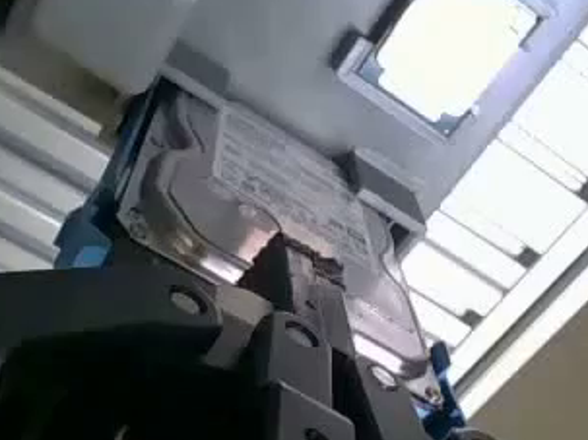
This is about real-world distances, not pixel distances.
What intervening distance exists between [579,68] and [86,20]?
22.9cm

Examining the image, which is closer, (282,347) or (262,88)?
(282,347)

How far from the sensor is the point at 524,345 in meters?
0.389

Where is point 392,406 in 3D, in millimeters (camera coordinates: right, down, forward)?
(16, 30, 121)

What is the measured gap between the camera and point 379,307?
0.221m

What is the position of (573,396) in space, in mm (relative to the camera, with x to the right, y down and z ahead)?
(533, 337, 1452)

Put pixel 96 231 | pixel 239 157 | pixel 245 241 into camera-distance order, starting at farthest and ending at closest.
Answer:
pixel 239 157 → pixel 245 241 → pixel 96 231

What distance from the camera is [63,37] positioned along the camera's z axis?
0.562 ft

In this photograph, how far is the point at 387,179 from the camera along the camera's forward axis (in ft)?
1.077

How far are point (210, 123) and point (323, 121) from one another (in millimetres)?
68

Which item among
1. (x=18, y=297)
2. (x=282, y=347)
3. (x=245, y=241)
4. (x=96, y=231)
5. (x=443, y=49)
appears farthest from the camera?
(x=443, y=49)

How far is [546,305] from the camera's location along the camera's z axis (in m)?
0.381

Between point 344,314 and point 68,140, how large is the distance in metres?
0.223

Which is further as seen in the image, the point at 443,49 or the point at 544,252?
the point at 544,252

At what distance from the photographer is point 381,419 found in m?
0.112

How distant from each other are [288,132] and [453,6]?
8.0 centimetres

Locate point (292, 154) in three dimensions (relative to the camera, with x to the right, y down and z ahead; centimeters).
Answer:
(-0.1, -2.4, 29.9)

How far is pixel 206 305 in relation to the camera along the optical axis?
11.5 cm

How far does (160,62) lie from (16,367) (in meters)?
0.102

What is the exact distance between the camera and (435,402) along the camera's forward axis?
203 millimetres

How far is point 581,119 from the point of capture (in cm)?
34.0

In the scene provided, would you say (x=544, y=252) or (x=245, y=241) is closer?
(x=245, y=241)

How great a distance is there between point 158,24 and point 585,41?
216mm
